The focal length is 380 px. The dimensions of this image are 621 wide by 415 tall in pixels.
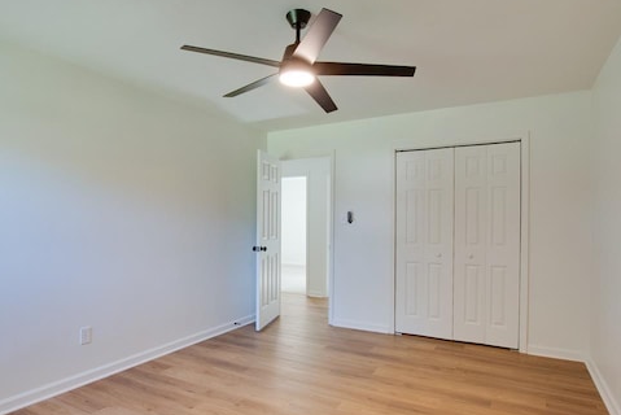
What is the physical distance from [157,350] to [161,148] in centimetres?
184

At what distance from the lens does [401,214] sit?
419cm

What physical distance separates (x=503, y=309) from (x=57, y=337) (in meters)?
3.84

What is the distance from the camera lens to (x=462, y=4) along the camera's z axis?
2.12 metres

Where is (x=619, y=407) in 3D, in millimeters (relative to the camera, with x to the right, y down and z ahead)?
(1843, 1206, 2336)

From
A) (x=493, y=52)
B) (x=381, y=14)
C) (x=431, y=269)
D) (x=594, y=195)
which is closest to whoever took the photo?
(x=381, y=14)

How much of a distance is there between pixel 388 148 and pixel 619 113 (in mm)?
2031

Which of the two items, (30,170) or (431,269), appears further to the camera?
(431,269)

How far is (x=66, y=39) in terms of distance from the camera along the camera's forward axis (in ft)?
7.89

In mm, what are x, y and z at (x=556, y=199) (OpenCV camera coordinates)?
(2189, -65, 3558)

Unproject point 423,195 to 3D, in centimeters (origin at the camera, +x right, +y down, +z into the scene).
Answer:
(118, -12, 411)

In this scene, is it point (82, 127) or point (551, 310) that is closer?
point (82, 127)

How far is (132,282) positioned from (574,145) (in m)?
4.01

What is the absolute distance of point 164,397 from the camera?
8.38ft

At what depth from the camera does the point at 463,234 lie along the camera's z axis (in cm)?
393

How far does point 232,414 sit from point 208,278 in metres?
1.82

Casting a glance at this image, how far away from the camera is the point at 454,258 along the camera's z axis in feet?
13.0

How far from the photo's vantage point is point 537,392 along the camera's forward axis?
110 inches

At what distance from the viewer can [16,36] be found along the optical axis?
92.9 inches

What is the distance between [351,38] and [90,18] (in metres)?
1.53

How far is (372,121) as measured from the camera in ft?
14.3

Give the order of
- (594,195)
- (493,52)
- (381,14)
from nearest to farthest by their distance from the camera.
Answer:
1. (381,14)
2. (493,52)
3. (594,195)

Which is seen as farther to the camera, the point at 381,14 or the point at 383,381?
the point at 383,381
